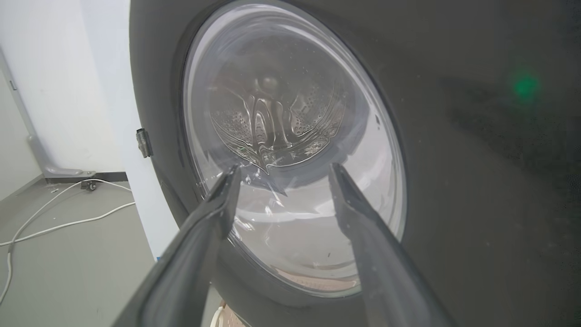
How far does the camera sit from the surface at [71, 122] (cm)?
It's roughly 89.2 centimetres from the lens.
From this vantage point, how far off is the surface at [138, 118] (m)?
The camera is 0.365 metres from the surface at [138, 118].
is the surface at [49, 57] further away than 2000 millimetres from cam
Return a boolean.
false
